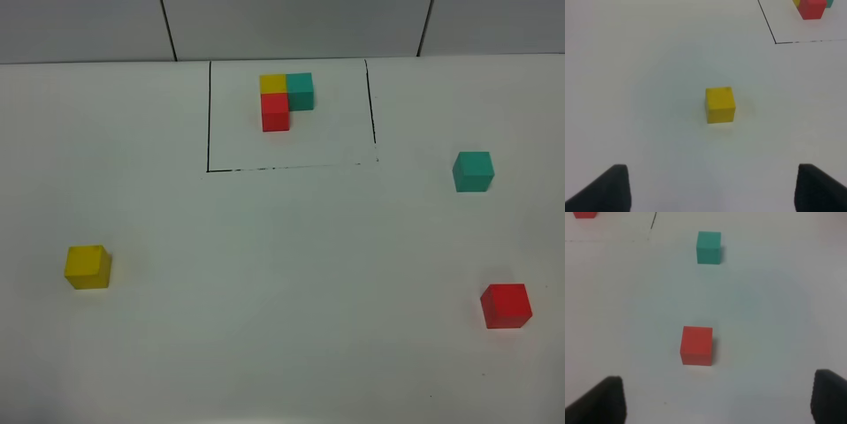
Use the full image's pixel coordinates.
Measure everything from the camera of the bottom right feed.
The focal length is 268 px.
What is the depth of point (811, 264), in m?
0.49
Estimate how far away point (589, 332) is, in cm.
41.4
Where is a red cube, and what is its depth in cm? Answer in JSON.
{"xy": [696, 346], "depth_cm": 35.3}
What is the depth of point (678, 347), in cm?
39.7
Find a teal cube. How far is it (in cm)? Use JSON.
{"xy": [709, 248], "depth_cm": 45.8}
